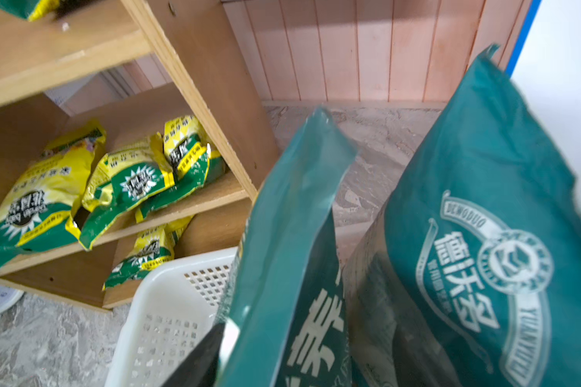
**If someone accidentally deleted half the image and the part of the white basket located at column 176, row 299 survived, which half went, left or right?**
right

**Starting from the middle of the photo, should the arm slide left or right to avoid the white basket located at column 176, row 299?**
right

